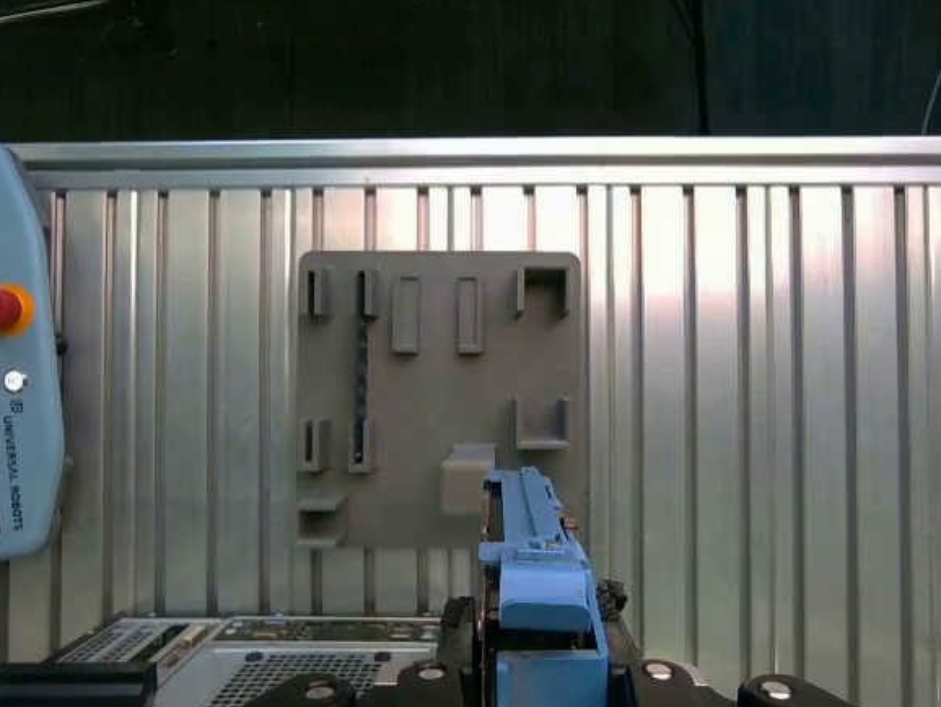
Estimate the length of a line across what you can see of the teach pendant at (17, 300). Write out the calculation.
True size ≈ 27.7 cm
Endpoints: (17, 160), (17, 556)
Size in pixels = 556 − 160 = 396 px
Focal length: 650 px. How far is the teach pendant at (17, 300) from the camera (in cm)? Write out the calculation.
Depth = focal length × true size ÷ size in pixels = 650 × 27.7 ÷ 396 = 45.5 cm
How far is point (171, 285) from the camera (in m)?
0.481
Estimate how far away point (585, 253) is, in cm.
48.0
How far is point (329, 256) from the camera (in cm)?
47.4
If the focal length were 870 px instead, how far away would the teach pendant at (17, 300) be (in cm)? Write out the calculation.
Depth = focal length × true size ÷ size in pixels = 870 × 27.7 ÷ 396 = 60.9 cm
